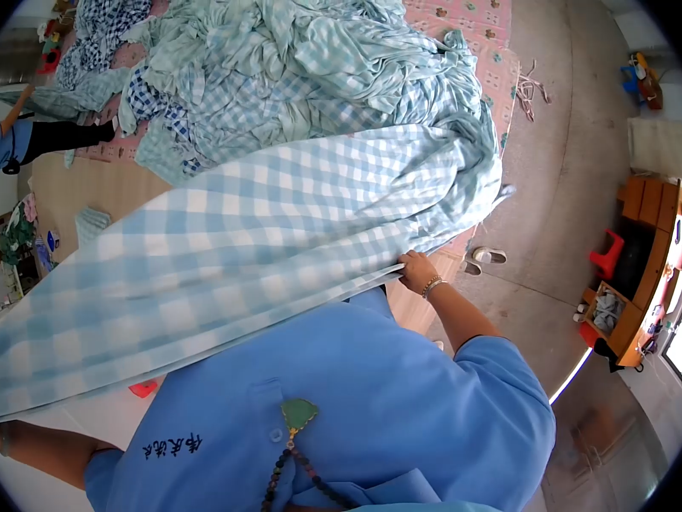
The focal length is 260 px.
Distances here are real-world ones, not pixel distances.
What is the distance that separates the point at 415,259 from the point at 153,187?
1722 mm

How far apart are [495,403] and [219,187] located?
0.449 m

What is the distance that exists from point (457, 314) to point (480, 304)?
4.532 ft

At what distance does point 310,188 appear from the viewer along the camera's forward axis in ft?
1.904

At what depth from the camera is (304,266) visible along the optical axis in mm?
383

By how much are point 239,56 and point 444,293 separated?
111.1 centimetres

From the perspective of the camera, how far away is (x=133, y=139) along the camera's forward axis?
1210 millimetres

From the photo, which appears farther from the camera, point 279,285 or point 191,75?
point 191,75

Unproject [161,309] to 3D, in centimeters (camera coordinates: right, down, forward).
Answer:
(-18.2, 5.5, 21.6)

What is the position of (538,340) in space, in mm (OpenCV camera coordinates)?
(1666, 705, 1644)

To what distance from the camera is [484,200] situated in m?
1.067

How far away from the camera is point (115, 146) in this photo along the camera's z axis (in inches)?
47.62

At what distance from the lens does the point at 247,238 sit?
383mm

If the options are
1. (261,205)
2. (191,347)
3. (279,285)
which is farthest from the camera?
(261,205)

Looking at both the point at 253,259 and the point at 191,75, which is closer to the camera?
the point at 253,259

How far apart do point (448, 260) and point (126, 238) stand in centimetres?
131.9

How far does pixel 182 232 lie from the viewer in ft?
1.034

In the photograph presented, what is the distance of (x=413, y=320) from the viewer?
139.2 cm

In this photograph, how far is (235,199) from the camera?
406 mm

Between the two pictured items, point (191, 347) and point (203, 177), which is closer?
point (191, 347)

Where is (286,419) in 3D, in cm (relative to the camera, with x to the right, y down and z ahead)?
(-3.6, 11.4, 15.3)

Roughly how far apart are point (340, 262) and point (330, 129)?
2.802 ft

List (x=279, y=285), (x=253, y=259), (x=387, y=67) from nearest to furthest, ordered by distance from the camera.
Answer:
(x=279, y=285)
(x=253, y=259)
(x=387, y=67)
